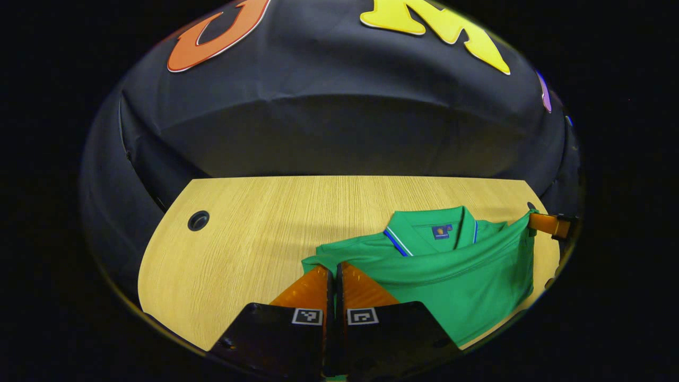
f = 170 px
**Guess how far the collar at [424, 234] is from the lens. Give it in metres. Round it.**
Approximately 0.23 metres.

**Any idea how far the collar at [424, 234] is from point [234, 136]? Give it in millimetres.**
Approximately 370 millimetres.

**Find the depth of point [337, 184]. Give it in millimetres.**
Approximately 337 millimetres.

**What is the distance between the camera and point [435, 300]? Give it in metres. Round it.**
Approximately 0.15 metres.

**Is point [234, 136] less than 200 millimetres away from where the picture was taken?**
No.

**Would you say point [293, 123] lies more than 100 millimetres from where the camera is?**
Yes.

